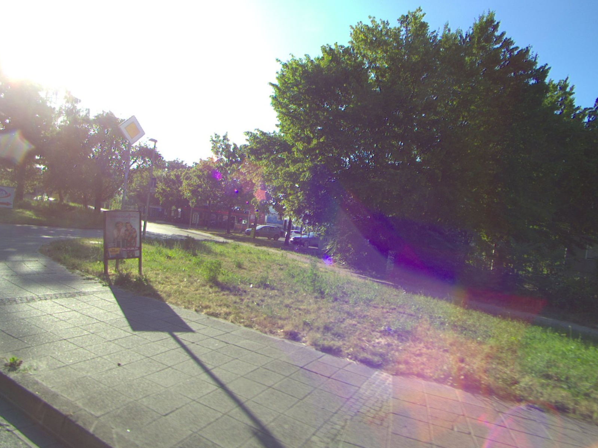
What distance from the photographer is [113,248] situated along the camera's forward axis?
6720 millimetres

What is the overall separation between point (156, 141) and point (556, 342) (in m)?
15.9

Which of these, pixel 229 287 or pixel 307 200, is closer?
pixel 229 287

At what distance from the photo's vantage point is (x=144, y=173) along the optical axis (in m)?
34.5

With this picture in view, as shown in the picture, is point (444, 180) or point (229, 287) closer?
point (229, 287)

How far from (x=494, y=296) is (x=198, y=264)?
29.9ft

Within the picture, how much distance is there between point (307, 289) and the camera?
8.07 metres

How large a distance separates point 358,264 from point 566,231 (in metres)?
15.1

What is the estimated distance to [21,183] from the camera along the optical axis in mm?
34912

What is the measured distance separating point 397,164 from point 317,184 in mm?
3073

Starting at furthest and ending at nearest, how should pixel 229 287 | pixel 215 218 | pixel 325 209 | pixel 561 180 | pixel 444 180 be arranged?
pixel 215 218, pixel 561 180, pixel 444 180, pixel 325 209, pixel 229 287

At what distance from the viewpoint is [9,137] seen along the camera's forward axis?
26.1 metres

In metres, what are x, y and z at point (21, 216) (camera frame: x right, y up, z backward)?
(-17.86, 0.45, -22.69)

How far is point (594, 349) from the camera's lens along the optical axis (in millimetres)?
5978

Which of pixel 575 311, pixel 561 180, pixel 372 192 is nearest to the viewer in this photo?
pixel 575 311

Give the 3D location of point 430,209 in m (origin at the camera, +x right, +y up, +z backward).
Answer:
(5.07, 0.54, -14.62)

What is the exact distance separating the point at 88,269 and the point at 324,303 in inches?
183

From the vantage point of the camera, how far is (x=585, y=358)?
515 centimetres

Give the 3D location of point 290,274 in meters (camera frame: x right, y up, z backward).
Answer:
(-0.26, -1.37, -10.28)

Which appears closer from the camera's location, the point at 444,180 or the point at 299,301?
the point at 299,301

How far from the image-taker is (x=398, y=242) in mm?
18091

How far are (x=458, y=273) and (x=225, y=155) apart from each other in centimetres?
2764

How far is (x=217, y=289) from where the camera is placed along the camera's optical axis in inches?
267
